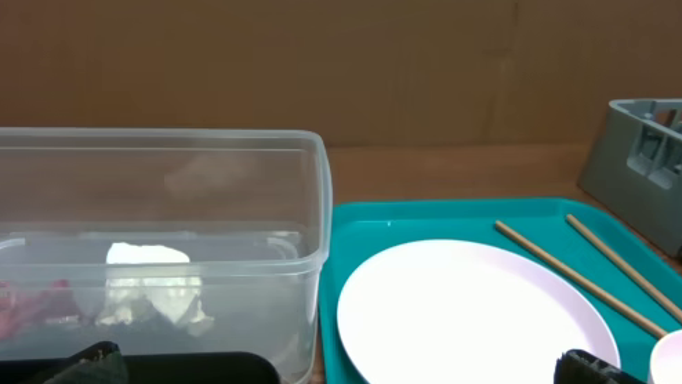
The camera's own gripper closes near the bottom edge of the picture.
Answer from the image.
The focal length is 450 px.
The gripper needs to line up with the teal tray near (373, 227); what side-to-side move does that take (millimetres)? right: 30
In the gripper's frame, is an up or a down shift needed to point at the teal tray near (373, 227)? down
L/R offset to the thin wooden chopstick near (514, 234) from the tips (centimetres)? right: 16.4
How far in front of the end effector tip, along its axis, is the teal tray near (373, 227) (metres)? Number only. 0.317
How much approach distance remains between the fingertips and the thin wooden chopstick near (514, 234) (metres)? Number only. 0.303
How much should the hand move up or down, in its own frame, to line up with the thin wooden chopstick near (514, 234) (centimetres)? down: 13.8
